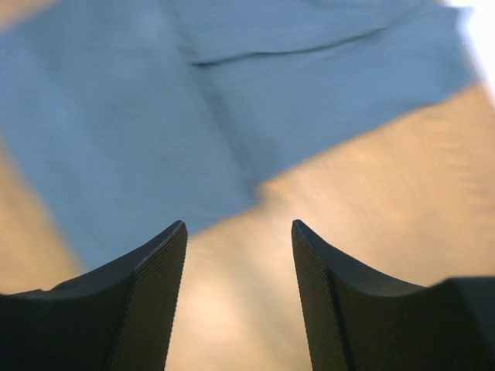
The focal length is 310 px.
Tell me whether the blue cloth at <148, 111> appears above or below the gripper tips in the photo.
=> Above.
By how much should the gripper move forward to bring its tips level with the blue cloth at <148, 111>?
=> 0.168 m.
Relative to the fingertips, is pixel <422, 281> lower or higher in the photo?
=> Lower.
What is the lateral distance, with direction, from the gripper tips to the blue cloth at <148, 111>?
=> 0.092 m to the left.
